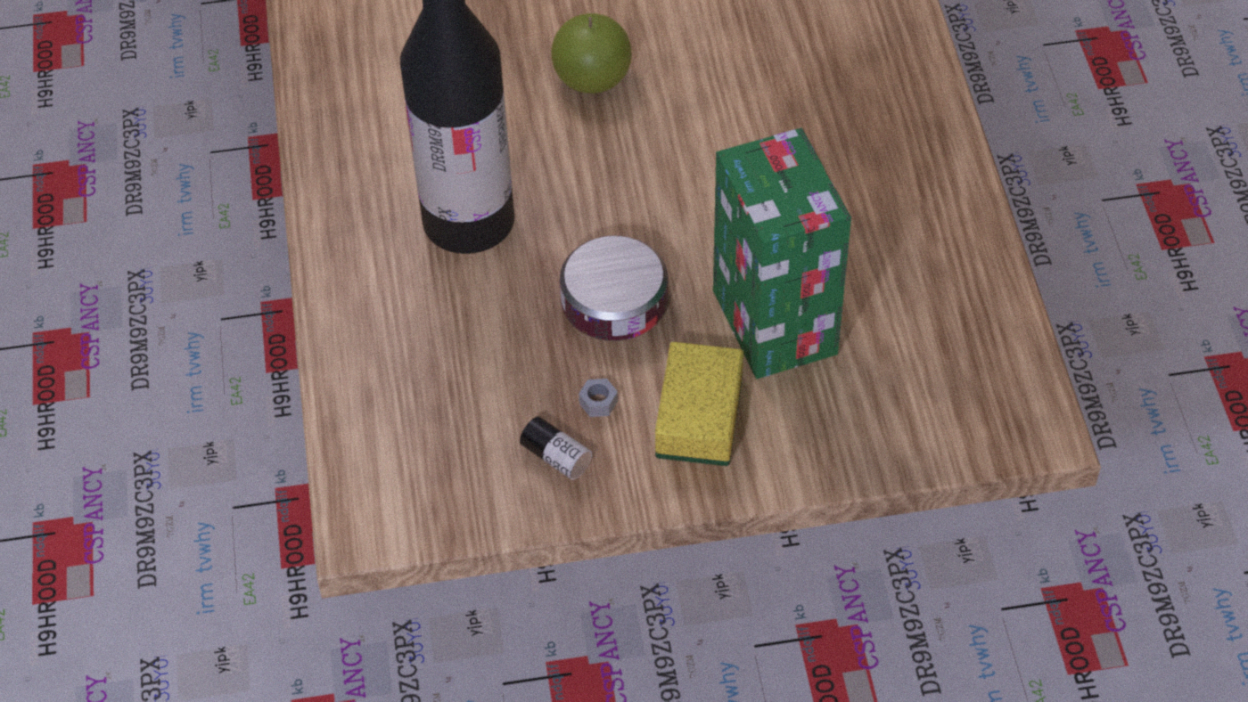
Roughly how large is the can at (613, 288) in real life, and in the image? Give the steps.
Physical size ≈ 8.4 cm
Endpoints: (560, 288), (668, 288)
Size in the image = 668 - 560 = 108 px
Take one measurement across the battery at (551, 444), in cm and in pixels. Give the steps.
Physical size ≈ 5.5 cm
Endpoints: (525, 427), (585, 468)
Size in the image = √((585 - 525)² + (468 - 427)²) = 73 px
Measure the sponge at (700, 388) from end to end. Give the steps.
Physical size ≈ 9.2 cm
Endpoints: (690, 462), (707, 345)
Size in the image = √((707 - 690)² + (462 - 345)²) = 118 px
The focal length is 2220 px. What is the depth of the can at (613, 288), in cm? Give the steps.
Depth = focal length × physical size / size in the image = 2220 × 8.4 / 108 = 172.7 cm
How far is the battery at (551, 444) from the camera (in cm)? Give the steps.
Depth = focal length × physical size / size in the image = 2220 × 5.5 / 73 = 167.3 cm
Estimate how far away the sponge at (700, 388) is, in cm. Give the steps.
Depth = focal length × physical size / size in the image = 2220 × 9.2 / 118 = 173.1 cm
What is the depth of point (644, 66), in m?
1.922
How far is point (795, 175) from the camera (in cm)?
162.2
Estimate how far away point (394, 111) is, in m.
1.895
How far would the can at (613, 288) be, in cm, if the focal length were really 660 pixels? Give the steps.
Depth = focal length × physical size / size in the image = 660 × 8.4 / 108 = 51.3 cm
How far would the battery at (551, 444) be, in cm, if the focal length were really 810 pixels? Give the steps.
Depth = focal length × physical size / size in the image = 810 × 5.5 / 73 = 61.0 cm
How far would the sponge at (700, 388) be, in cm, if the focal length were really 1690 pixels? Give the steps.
Depth = focal length × physical size / size in the image = 1690 × 9.2 / 118 = 131.8 cm
